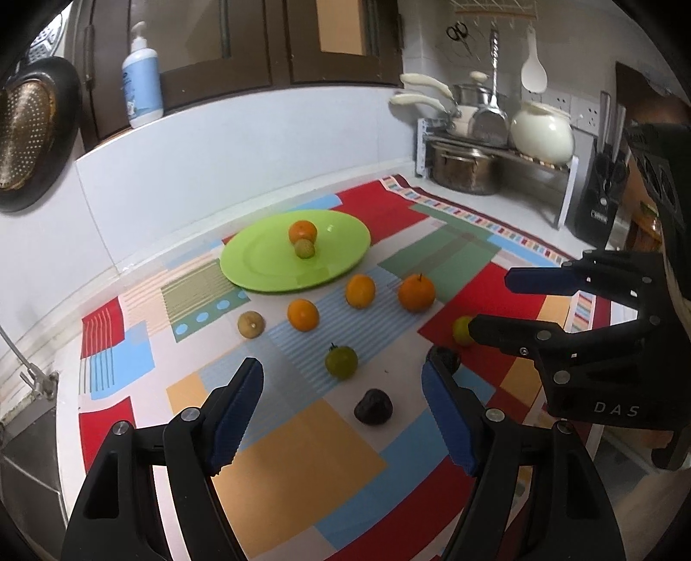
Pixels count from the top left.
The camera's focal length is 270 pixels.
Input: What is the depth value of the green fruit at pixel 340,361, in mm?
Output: Close to 213 mm.
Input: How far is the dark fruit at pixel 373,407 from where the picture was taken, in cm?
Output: Close to 17.7 cm.
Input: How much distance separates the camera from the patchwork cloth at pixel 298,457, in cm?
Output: 17.0 cm from the camera.
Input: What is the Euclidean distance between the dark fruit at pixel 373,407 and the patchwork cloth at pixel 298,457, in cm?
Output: About 6.9 cm.
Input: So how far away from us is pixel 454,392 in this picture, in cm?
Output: Maybe 8.3 cm.
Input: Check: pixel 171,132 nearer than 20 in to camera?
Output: yes
